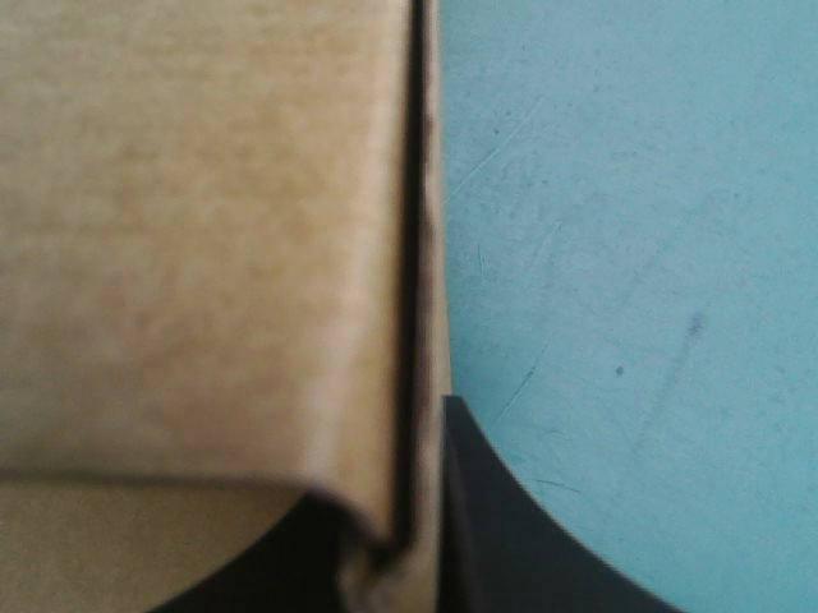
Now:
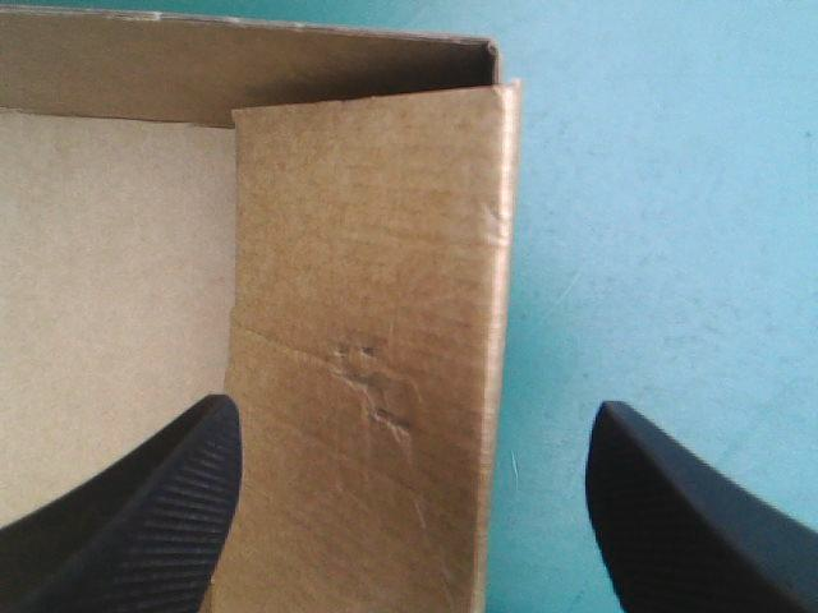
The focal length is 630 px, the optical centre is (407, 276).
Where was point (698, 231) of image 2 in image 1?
[641, 67]
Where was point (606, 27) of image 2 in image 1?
out of view
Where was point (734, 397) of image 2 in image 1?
[665, 204]
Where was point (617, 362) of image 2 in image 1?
[572, 172]
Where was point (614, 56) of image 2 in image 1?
out of view
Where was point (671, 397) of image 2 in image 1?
[615, 203]
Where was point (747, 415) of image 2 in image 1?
[675, 219]
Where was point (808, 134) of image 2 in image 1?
out of view
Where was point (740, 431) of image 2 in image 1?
[670, 232]
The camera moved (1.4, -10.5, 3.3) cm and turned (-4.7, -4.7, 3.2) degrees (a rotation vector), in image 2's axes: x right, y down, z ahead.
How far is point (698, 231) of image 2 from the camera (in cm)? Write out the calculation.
Same point in image 1: (641, 67)
Lens distortion: small
With the camera's turn undone = (641, 67) rotated by (4.7, 4.7, -3.2) degrees = (696, -16)
Shift in y = -16 - 231 = -247 px
Pixels from centre = -16 - 276 = -292 px
Depth = (focal length · move down - pixels from centre · move ahead) / shift = (630 · (-10.5) - (-292) · 3.3) / (-247) = (-6615 - (-963.6)) / (-247) = -5651.4 / (-247) = 22.9 cm
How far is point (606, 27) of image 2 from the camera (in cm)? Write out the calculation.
Same point in image 1: out of view, so can't triangulate
Depth by eye ≈ 23.0 cm
